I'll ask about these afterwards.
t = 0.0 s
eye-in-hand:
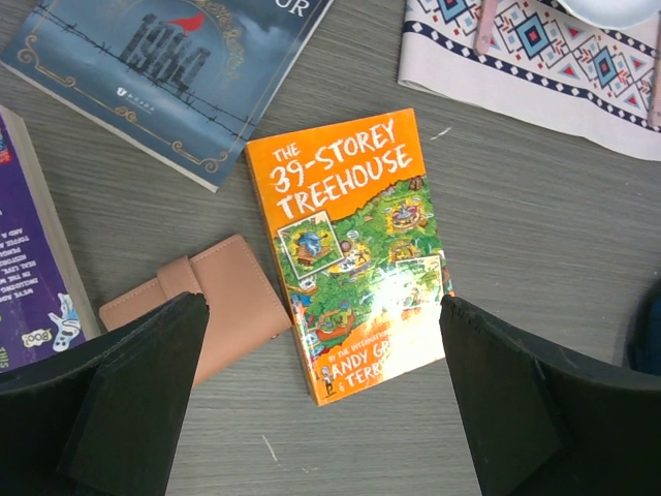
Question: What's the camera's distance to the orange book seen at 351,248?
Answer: ~301 millimeters

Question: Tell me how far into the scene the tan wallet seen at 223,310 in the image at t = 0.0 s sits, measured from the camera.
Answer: ~277 millimeters

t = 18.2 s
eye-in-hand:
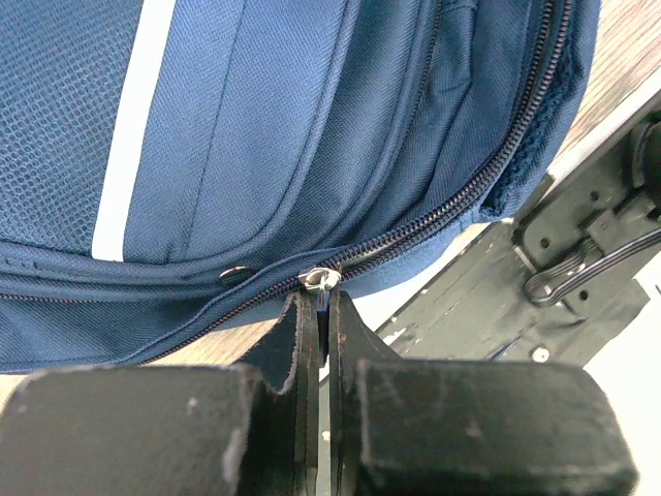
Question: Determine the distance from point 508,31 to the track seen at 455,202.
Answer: ~69 millimeters

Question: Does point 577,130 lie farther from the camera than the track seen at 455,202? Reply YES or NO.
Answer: YES

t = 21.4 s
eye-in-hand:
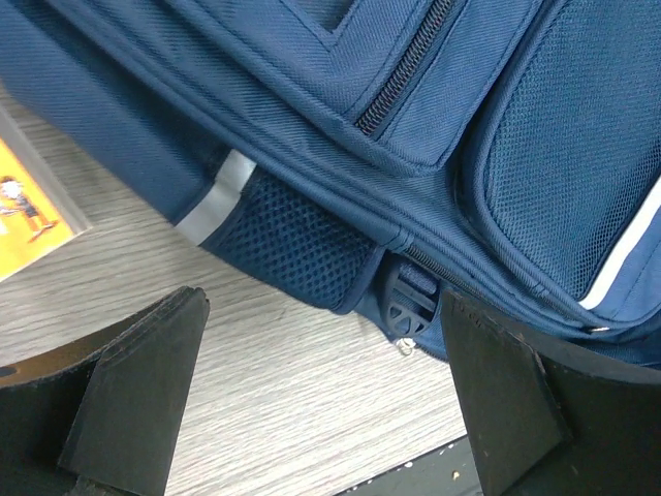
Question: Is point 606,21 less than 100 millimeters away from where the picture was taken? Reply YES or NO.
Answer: NO

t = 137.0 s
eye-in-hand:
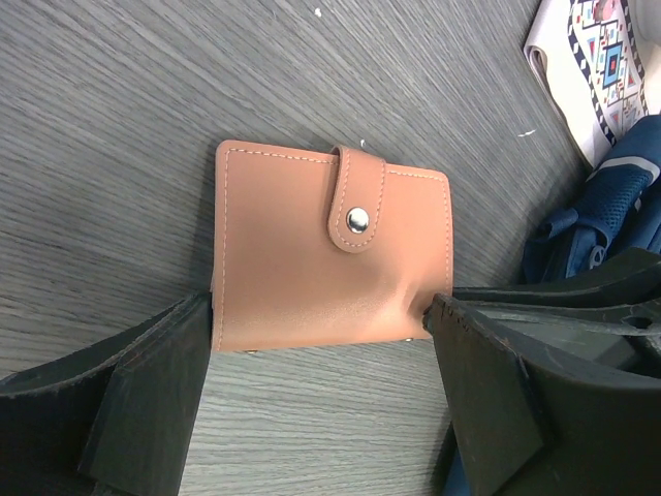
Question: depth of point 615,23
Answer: ~324 millimeters

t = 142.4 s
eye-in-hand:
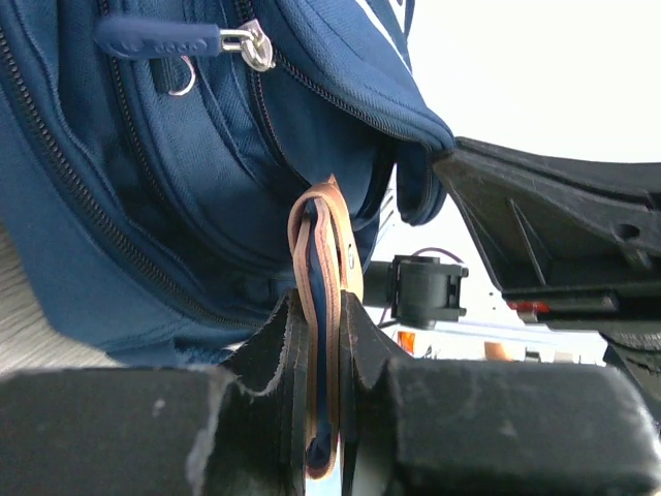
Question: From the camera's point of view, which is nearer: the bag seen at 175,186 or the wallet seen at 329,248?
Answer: The wallet

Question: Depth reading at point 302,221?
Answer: ~115 millimeters

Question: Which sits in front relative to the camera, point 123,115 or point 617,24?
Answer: Point 123,115

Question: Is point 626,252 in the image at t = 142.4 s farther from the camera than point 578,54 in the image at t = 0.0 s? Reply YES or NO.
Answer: NO

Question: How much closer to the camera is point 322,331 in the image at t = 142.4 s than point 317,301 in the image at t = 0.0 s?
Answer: 189 millimeters

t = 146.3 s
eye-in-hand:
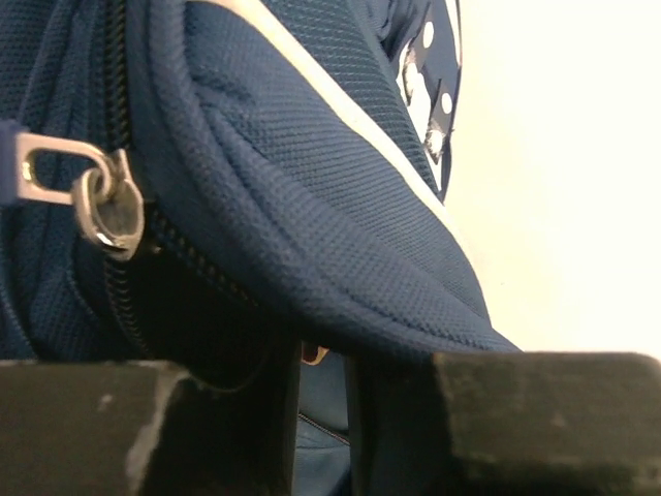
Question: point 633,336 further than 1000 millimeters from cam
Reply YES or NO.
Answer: NO

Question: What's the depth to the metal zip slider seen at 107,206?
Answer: ~63 millimeters

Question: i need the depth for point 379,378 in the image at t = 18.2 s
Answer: ~36 millimeters

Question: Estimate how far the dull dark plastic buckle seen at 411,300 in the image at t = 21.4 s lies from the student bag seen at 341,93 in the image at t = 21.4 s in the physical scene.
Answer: ~90 millimeters

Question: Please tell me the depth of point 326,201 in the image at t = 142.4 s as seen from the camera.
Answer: ~117 millimeters

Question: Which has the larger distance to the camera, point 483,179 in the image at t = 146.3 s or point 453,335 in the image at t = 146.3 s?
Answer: Point 483,179 in the image at t = 146.3 s

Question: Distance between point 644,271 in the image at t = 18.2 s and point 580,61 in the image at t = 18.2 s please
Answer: ~167 millimeters

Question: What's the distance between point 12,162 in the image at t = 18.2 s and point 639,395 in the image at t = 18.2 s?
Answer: ~335 millimeters

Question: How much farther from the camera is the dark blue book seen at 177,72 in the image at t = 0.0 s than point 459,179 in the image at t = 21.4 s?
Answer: 96 millimeters

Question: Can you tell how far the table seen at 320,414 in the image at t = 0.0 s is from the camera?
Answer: ~320 millimeters

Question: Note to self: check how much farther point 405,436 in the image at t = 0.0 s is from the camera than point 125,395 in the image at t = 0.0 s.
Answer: ~258 millimeters

